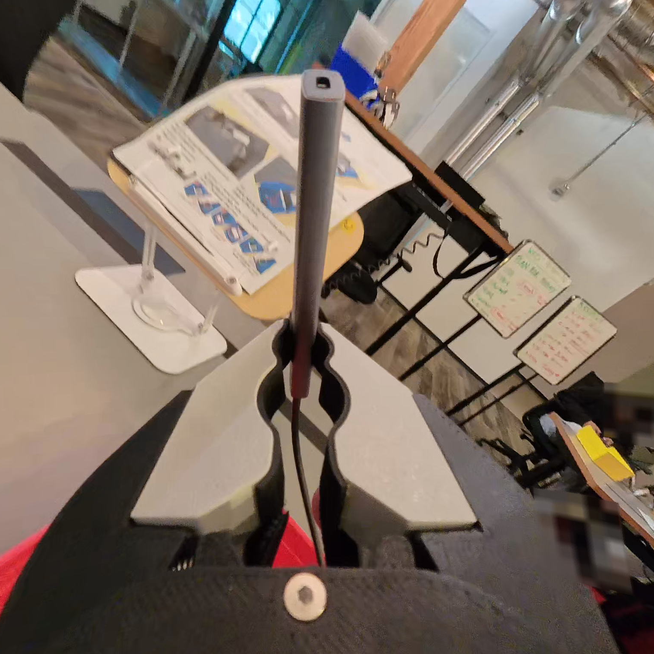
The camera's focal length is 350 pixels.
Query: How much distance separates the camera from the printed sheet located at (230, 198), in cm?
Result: Roughly 51.1 cm.
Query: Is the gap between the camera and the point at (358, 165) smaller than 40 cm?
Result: No.
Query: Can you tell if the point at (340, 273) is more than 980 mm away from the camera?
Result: Yes.
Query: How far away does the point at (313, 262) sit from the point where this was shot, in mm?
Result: The point at (313, 262) sits about 98 mm away.
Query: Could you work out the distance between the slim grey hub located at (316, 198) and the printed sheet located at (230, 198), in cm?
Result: approx 47.2 cm
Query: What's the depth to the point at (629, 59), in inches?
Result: Roughly 133.9 in from the viewpoint.
